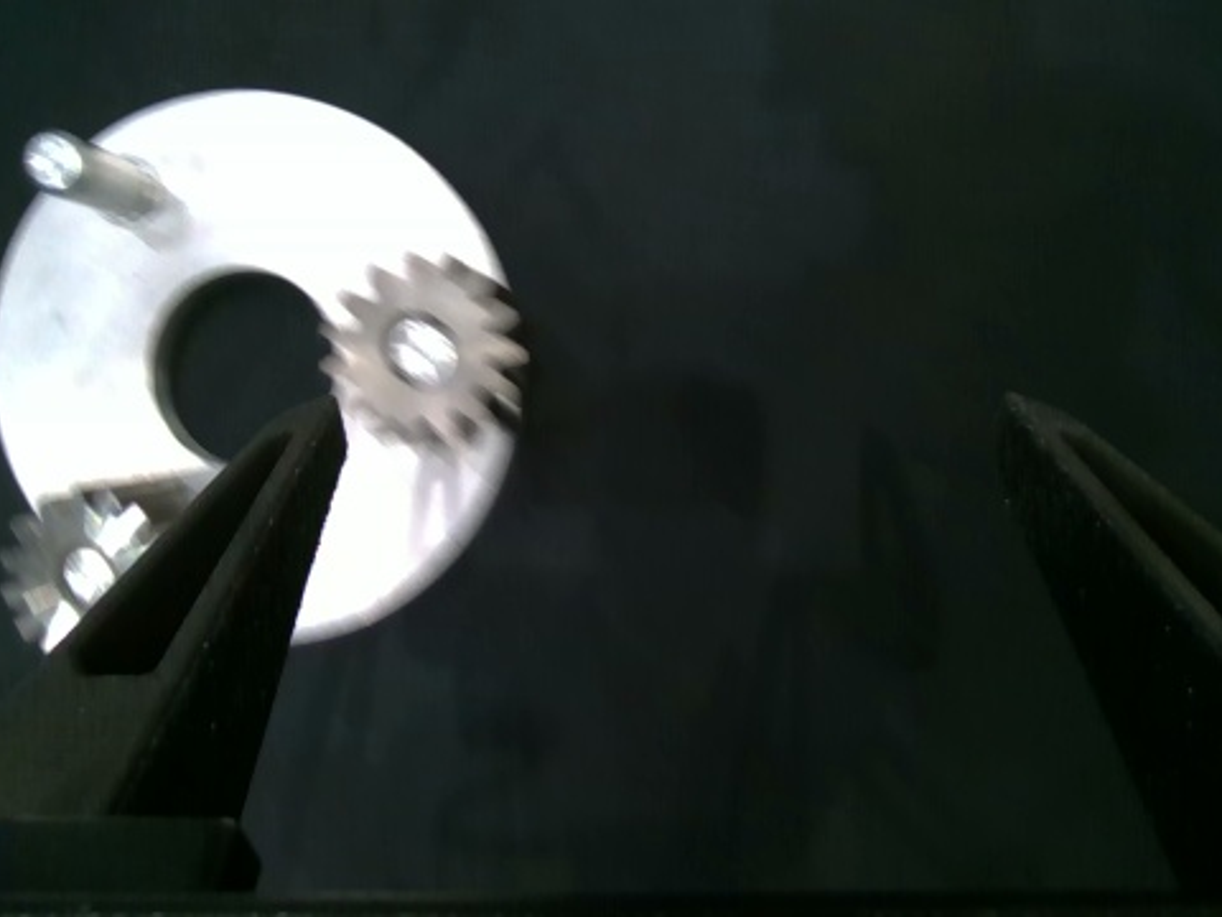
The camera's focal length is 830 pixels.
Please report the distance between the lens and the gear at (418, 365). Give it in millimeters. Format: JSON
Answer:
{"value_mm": 183}
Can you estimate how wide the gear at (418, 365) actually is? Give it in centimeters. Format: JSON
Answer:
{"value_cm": 4.6}
